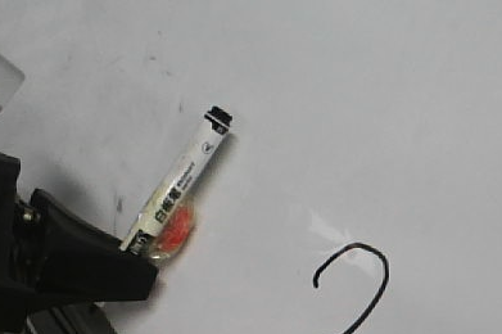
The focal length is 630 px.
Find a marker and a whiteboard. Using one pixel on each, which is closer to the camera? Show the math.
Marker: at (191, 162), depth ≈ 34.8 cm
Whiteboard: at (439, 94), depth ≈ 28.9 cm
Comparison: 28.9 < 34.8
Answer: whiteboard
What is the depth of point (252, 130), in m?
0.352
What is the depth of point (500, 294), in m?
0.253
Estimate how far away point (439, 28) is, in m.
0.297
